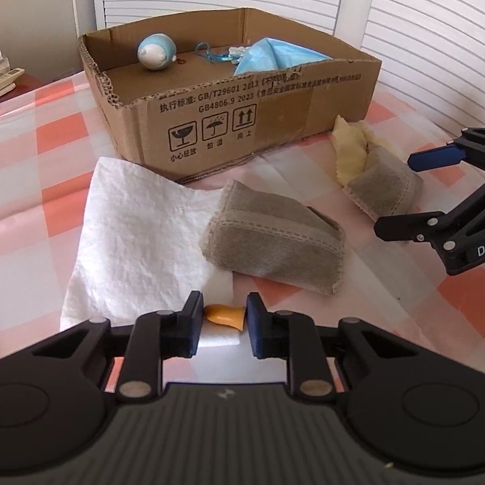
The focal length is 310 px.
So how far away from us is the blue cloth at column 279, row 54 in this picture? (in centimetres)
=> 27.7 cm
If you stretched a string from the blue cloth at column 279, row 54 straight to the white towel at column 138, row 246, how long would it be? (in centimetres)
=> 23.9 cm
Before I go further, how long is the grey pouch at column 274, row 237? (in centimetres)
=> 8.6 cm
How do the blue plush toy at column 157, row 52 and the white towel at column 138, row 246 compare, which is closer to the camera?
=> the white towel
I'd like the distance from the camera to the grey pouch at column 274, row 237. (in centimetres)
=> 17.5 cm
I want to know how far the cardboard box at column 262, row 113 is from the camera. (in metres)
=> 0.217 m
